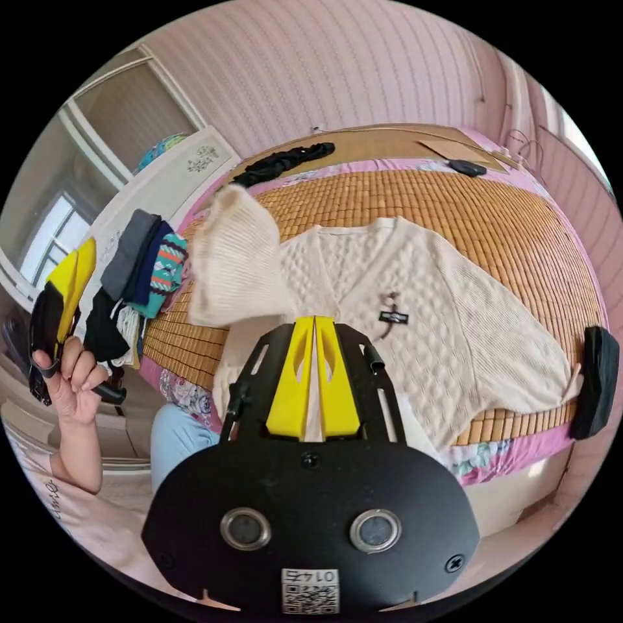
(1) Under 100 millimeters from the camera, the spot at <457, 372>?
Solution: No
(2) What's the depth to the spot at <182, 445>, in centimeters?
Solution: It's 30.7 centimeters away.
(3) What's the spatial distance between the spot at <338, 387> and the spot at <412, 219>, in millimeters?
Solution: Estimated: 453 millimeters.
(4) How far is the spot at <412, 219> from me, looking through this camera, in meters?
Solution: 0.359 meters, roughly.
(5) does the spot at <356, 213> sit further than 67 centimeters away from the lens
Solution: No
